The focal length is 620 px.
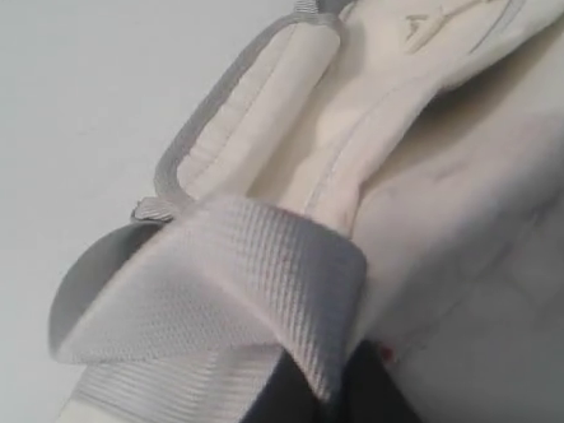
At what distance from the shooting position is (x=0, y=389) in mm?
289

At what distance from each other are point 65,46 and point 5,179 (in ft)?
0.252

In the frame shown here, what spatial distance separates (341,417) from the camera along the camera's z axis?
9.6cm

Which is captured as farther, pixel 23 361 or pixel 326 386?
pixel 23 361

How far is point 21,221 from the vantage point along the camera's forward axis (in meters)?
0.311

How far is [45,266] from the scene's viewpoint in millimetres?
305

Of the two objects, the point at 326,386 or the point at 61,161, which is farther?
the point at 61,161

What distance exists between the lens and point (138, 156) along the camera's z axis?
0.323 meters

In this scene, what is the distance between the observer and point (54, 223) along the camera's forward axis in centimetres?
31.1

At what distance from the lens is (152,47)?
0.341 meters

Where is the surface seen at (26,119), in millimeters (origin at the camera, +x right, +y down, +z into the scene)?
(-128, -46, 327)

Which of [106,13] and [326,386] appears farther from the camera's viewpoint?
[106,13]

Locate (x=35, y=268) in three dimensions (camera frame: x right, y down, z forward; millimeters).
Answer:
(-116, 27, 304)

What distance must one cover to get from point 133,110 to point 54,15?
0.069 m

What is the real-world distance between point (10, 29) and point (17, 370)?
6.87 inches

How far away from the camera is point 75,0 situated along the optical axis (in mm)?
347

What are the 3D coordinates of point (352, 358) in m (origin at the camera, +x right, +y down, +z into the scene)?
(0.012, 0.025, 0.104)

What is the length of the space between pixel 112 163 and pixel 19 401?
0.118 meters

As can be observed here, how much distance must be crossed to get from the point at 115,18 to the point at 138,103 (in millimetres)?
52

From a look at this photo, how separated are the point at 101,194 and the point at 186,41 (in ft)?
0.312

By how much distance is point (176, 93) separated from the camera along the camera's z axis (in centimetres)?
33.4
